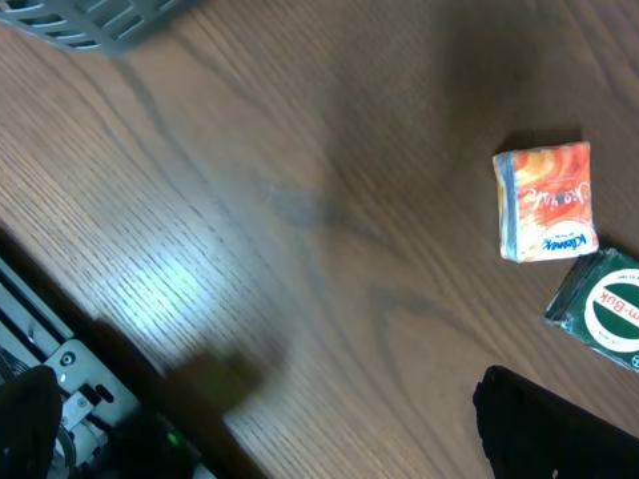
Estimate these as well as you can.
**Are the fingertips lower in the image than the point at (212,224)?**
yes

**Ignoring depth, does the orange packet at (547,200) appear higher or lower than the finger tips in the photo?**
higher

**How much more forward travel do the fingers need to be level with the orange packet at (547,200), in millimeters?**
186 mm

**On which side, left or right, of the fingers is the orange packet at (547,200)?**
right

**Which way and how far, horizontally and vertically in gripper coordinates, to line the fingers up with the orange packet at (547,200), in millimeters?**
right: 181 mm / down: 24 mm

